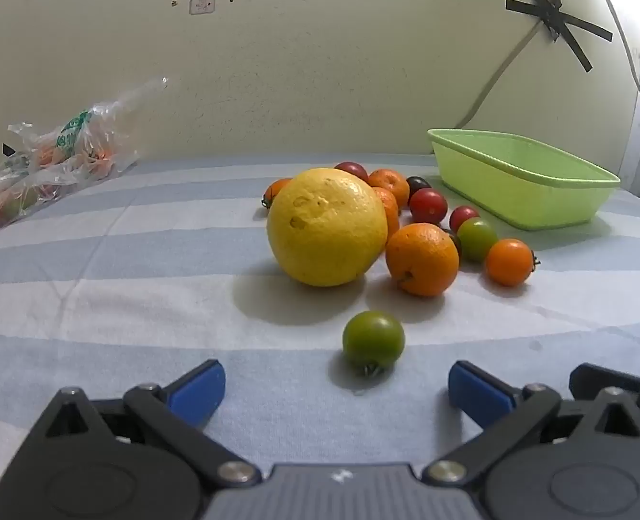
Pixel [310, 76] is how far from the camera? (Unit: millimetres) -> 422
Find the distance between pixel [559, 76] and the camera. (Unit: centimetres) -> 41.9
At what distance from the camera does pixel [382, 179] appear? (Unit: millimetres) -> 272
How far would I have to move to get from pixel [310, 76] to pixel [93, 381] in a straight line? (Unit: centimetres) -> 41.9
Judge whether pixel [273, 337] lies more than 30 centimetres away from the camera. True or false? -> false
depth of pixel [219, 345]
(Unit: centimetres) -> 16.6
